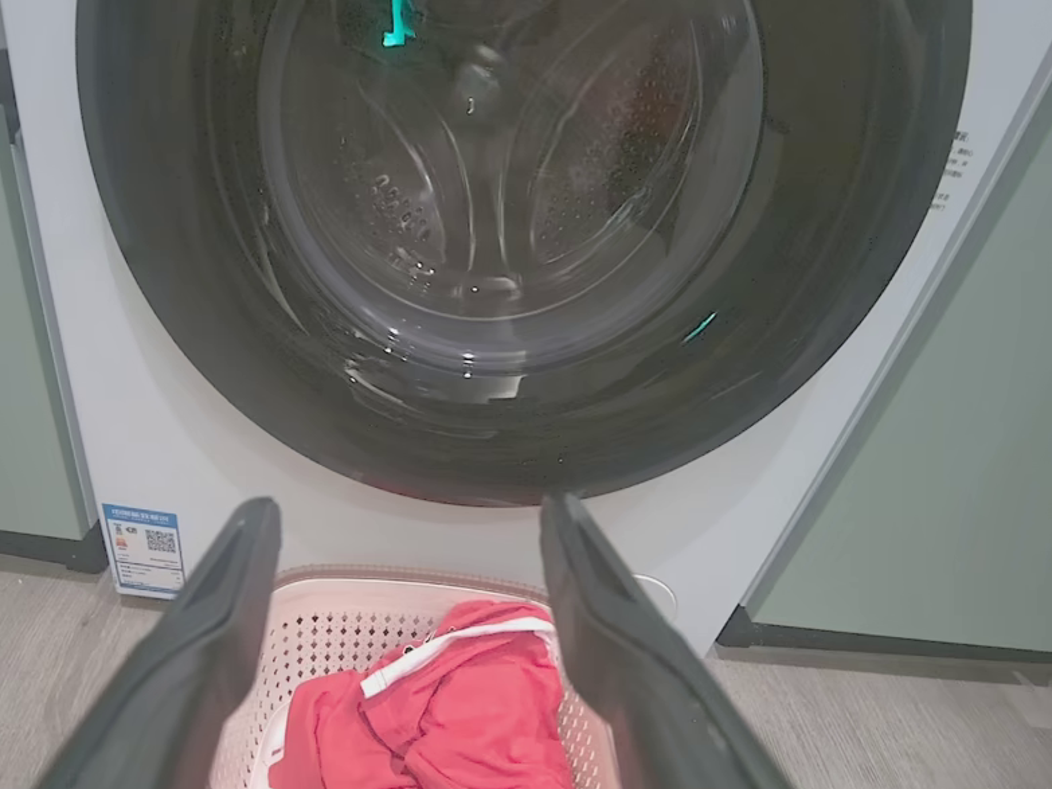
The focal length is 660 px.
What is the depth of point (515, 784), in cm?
49.7
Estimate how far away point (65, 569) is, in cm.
73.4
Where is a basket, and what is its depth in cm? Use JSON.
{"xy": [402, 723], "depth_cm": 52.3}
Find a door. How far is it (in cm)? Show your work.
Position in the image: (512, 174)
Edge pixels: (117, 237), (912, 237)
Size in the image = 912 - 117 = 795 px
Physical size: about 48.4 cm
Depth = focal length * physical size / size in the image = 660 * 48.4 / 795 = 40.2 cm
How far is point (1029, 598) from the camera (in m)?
0.645
